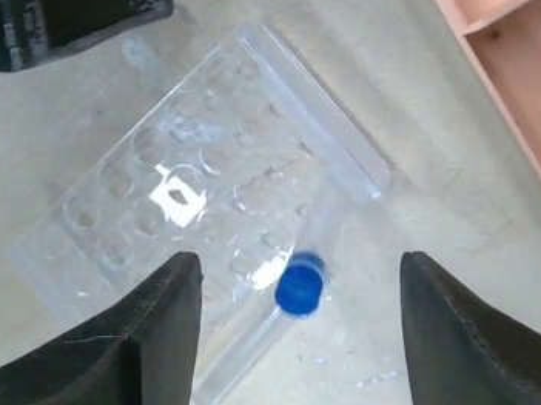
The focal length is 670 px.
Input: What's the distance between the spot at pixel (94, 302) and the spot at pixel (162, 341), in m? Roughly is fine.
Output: 0.21 m
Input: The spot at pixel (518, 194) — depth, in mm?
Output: 248 mm
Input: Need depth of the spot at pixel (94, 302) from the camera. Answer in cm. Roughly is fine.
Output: 30 cm
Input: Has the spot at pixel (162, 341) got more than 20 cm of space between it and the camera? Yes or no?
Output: No
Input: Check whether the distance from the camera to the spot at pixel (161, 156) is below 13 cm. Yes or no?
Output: No
